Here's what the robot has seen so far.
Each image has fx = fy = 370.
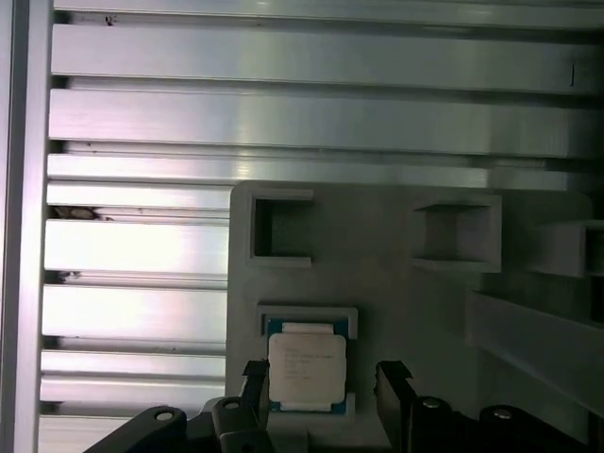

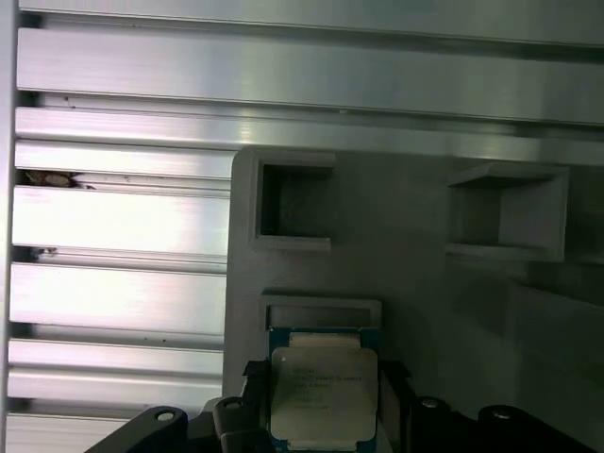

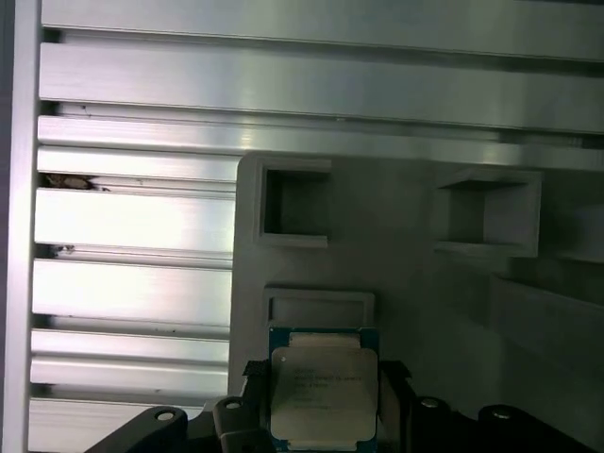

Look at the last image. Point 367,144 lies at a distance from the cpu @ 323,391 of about 5 in.
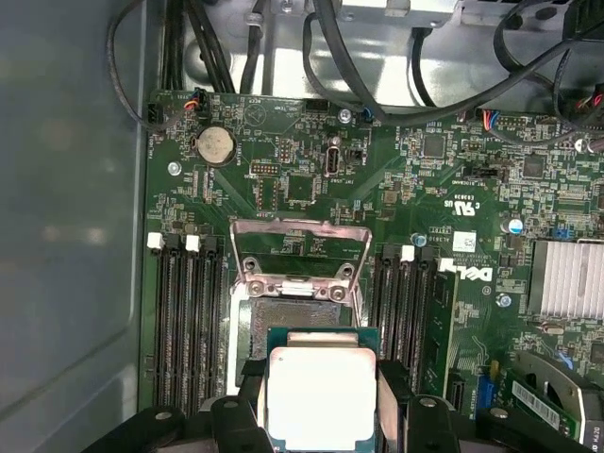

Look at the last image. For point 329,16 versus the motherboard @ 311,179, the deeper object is the motherboard @ 311,179.
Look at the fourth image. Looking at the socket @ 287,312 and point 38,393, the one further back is the socket @ 287,312.
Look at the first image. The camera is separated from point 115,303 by 9 in.
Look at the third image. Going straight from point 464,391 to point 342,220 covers 5 in.
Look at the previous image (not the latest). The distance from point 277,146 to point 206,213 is 2 in.
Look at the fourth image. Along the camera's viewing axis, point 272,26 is 9 in out.
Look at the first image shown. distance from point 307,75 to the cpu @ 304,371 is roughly 7 in
